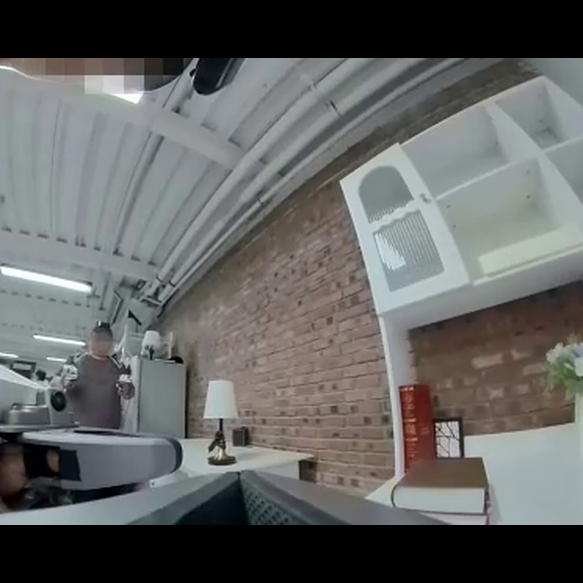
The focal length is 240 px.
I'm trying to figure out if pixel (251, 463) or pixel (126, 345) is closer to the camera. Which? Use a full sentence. When pixel (251, 463) and pixel (126, 345) are compared by distance to the camera, the closer is pixel (251, 463).
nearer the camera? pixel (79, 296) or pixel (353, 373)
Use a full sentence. The nearer to the camera, of pixel (79, 296) and pixel (353, 373), is pixel (353, 373).
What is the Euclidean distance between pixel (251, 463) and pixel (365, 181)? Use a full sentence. Pixel (365, 181) lies at a distance from pixel (251, 463) of about 1.31 metres.
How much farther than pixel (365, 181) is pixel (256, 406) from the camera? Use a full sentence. The front-to-back separation from pixel (365, 181) back to pixel (256, 406) is 0.46 metres.
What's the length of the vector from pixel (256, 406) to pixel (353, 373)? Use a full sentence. Going straight from pixel (256, 406) to pixel (353, 373) covers 0.76 metres.
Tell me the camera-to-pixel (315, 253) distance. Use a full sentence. From where the picture was taken, pixel (315, 253) is about 1.54 metres away.
